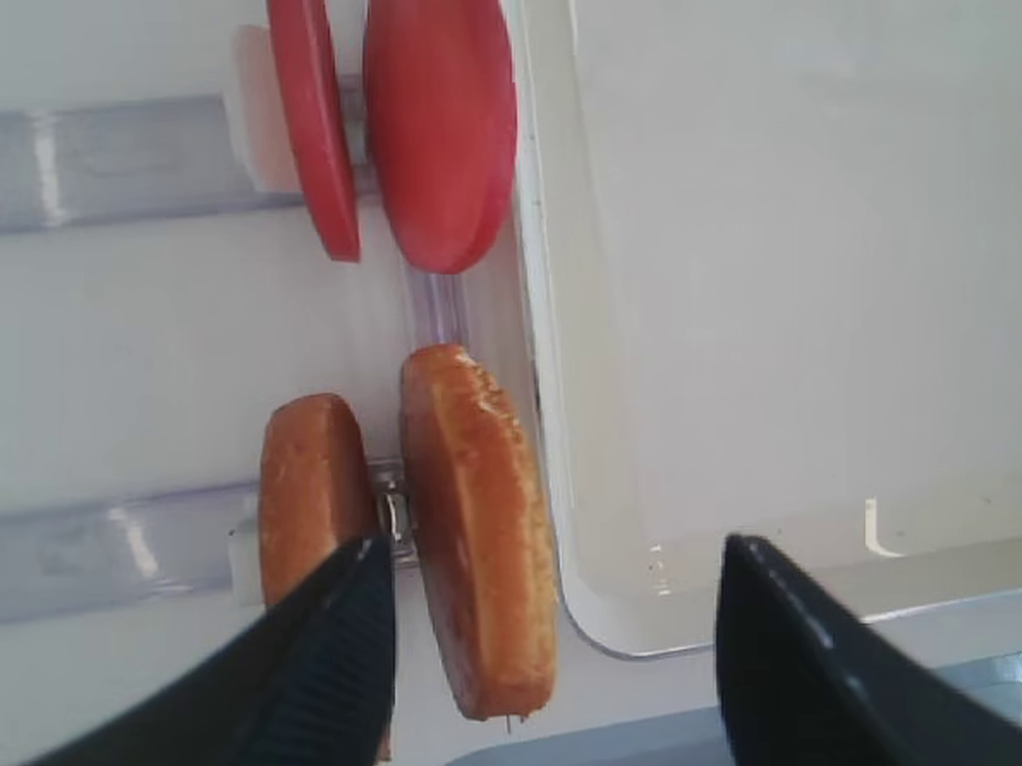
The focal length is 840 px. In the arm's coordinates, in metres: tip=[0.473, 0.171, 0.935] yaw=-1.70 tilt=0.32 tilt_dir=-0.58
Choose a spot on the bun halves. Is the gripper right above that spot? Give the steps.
Bun halves: at (478, 524)
Where the gripper would land: (514, 483)
Gap right in the image ≈ -0.008 m
Gap up in the image ≈ -0.008 m
Image right, in the arm's axes = (cos(yaw), sin(yaw)) = (cos(-1.70), sin(-1.70)) = (-0.129, -0.992)
Image up, in the arm's axes = (-sin(yaw), cos(yaw)) = (0.992, -0.129)
Move = gap right × image right + gap up × image up = -0.008 × (-0.129, -0.992) + (-0.008) × (0.992, -0.129) = (-0.007, 0.009) m
New position = tip + move = (0.473, 0.171) + (-0.007, 0.009) = (0.466, 0.180) m
Distance to move = √((-0.007)² + 0.009²) = 0.011 m
Lined up (within 0.02 m)? 0.011 < 0.02, so yes
